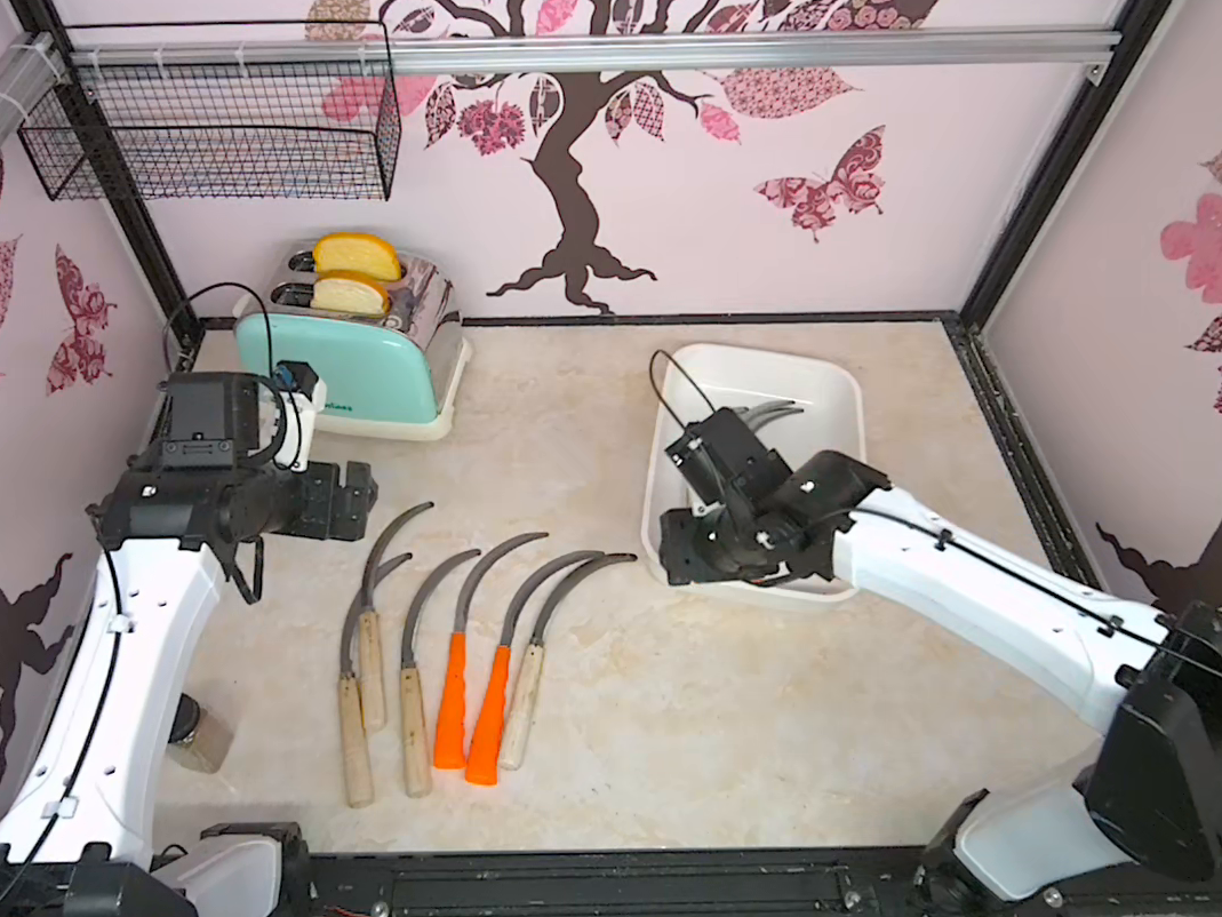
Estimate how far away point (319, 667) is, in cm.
90.9
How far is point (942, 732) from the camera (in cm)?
85.9
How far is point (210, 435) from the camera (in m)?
0.586
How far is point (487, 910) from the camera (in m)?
0.766
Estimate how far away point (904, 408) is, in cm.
113.8
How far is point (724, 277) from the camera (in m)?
1.238
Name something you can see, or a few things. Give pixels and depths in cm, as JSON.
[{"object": "pale bread slice", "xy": [346, 293], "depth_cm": 99.7}, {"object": "wooden handle sickle", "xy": [358, 758], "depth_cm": 83.1}]
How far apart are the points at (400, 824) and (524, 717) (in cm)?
15.5
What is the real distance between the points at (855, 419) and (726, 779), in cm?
45.8
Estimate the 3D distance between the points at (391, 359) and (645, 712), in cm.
48.9
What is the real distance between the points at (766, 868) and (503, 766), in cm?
26.7
